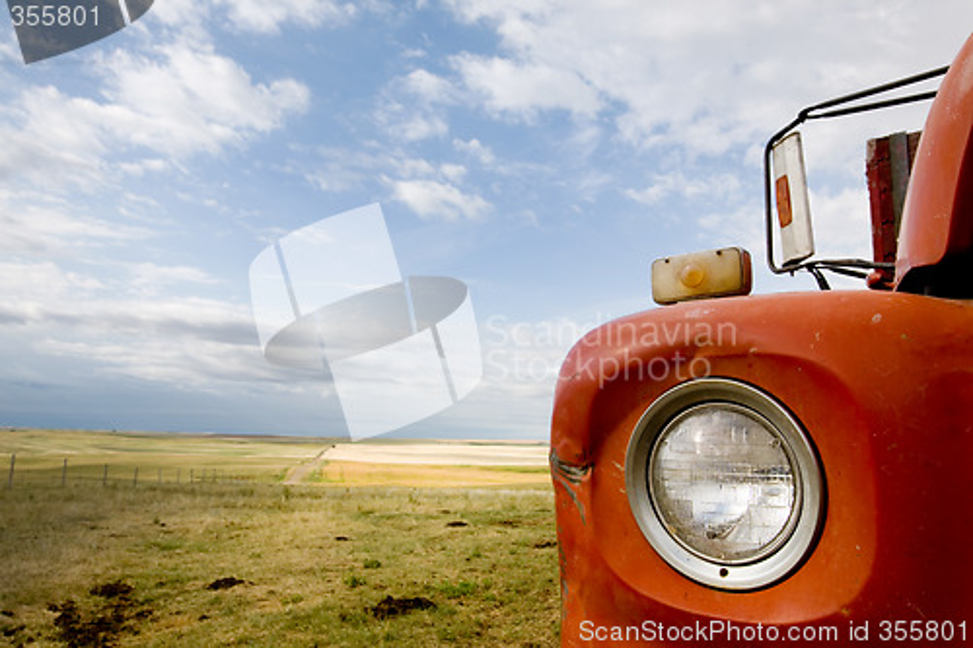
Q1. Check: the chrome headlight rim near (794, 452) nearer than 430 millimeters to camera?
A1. nope

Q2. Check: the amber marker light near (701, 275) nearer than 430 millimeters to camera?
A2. nope

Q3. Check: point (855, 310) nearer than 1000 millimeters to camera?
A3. yep

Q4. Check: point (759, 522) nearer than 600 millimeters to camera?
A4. nope

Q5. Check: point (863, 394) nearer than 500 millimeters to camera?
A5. nope

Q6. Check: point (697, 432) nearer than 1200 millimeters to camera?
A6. yep

